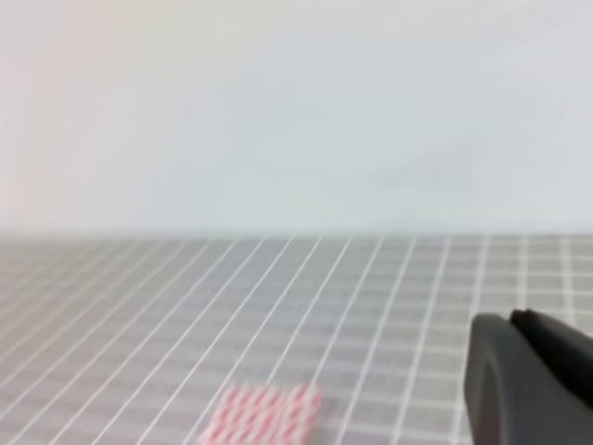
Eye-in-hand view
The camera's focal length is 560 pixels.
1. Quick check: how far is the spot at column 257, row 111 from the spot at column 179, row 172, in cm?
15.8 cm
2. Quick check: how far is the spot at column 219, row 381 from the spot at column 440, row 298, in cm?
25.9 cm
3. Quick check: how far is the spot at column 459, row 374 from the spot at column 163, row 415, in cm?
27.9 cm
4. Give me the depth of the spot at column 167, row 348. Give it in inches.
25.0 in
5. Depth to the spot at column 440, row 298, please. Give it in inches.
24.8 in
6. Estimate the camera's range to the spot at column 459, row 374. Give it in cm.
51.8 cm
